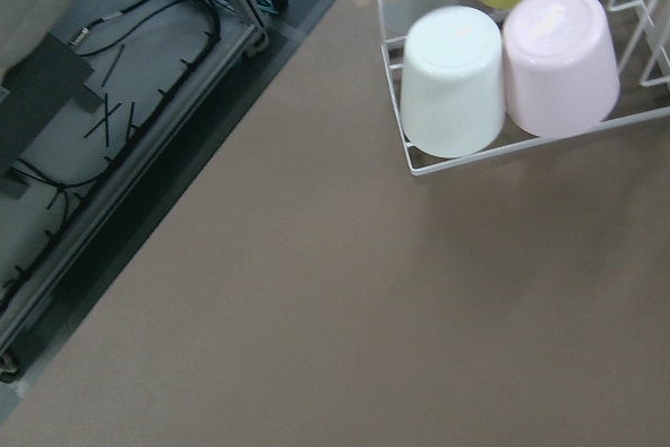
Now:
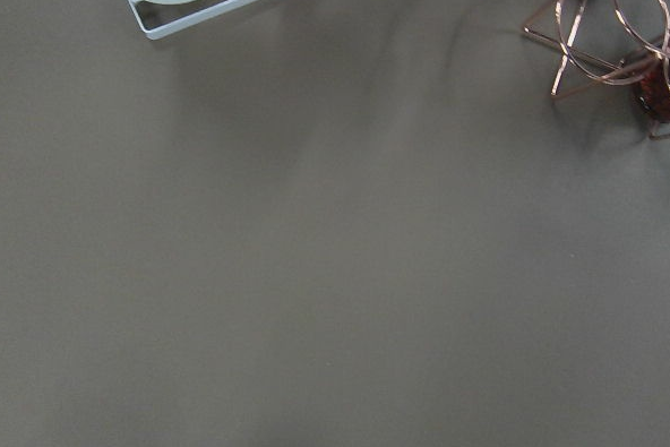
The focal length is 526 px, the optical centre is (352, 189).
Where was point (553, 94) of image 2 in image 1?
out of view
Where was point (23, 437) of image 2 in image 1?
out of view
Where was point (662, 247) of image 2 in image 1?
out of view
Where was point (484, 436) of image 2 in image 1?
out of view
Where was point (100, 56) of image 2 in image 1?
[373, 183]
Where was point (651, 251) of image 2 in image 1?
out of view
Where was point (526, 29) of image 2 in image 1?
out of view
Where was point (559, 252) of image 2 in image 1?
out of view
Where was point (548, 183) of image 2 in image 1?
out of view
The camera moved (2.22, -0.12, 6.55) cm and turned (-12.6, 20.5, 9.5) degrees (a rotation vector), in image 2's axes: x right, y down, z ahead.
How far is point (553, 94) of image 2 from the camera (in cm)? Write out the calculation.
In image 1: out of view, so can't triangulate
Depth ≈ 40.1 cm
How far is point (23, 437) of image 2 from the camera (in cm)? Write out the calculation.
In image 1: out of view, so can't triangulate
Depth ≈ 34.5 cm
